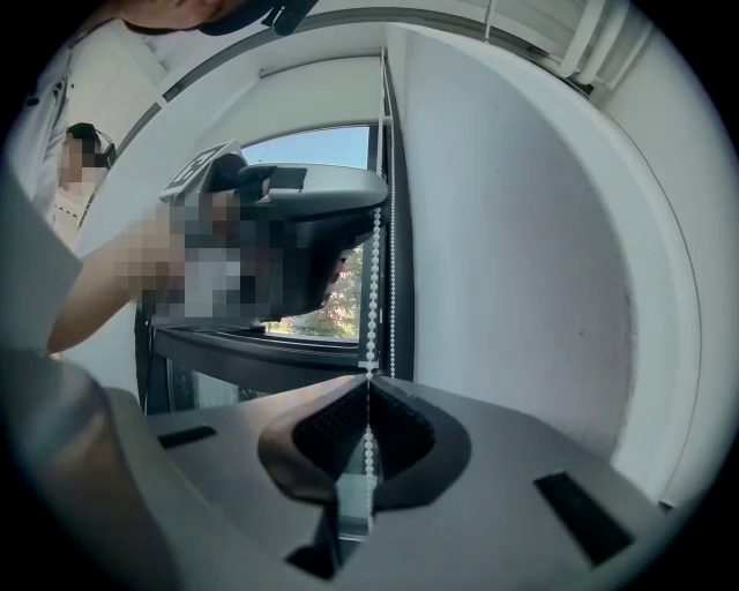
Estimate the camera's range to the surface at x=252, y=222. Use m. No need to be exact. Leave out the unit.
0.09
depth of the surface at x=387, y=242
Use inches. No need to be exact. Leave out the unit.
12
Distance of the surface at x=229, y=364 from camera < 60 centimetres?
Yes.
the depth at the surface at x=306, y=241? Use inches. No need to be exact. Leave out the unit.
5
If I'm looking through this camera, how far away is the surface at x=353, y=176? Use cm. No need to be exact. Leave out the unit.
10
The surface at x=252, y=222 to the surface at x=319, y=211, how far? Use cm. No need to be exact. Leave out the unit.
4
